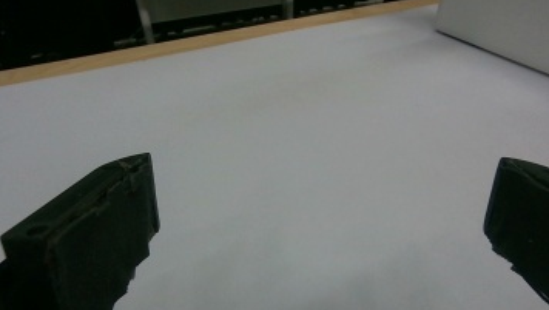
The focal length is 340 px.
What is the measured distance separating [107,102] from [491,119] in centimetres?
35.1

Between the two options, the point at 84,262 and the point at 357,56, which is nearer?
the point at 84,262

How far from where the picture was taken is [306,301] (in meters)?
0.17

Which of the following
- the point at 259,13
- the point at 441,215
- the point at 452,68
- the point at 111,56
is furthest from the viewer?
the point at 259,13

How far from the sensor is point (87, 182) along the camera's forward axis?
0.07 m

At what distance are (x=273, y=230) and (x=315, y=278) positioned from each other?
1.53 inches

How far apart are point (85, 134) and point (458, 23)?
0.44 meters

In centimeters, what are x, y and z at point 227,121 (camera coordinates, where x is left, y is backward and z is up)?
(4.0, -29.3, 2.9)

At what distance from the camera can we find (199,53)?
408 mm

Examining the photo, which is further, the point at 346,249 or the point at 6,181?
the point at 6,181

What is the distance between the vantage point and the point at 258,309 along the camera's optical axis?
0.16m

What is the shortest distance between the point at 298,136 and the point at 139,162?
198 millimetres

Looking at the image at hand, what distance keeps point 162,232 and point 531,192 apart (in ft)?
0.60

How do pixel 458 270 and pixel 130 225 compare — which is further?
pixel 458 270

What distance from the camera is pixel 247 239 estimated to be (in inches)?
7.72

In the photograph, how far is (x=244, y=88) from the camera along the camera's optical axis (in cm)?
33.6

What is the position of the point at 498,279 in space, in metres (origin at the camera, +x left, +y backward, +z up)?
(-0.120, -0.172, -0.067)

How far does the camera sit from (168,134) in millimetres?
278

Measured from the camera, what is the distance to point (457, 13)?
41.5cm

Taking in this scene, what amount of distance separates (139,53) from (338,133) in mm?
317

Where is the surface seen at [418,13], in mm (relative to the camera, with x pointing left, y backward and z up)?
(-229, -520, 226)

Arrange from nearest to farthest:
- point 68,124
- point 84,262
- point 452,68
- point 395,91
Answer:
point 84,262, point 68,124, point 395,91, point 452,68

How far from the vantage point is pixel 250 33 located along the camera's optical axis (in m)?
0.51
